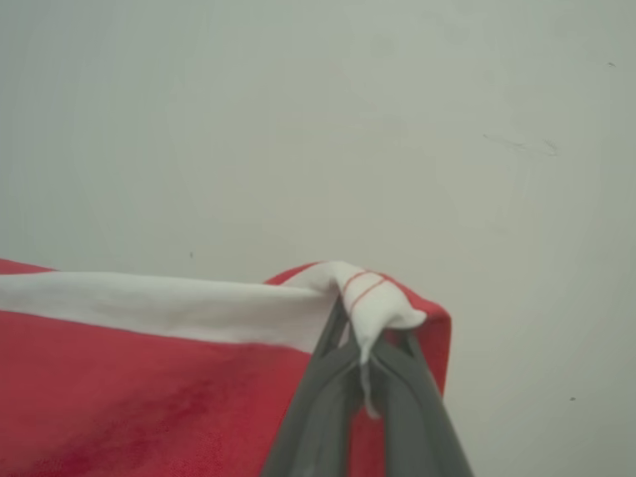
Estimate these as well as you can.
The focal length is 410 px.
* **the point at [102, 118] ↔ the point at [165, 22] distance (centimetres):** 18.2
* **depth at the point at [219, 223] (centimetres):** 64.1
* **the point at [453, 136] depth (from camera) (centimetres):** 52.5
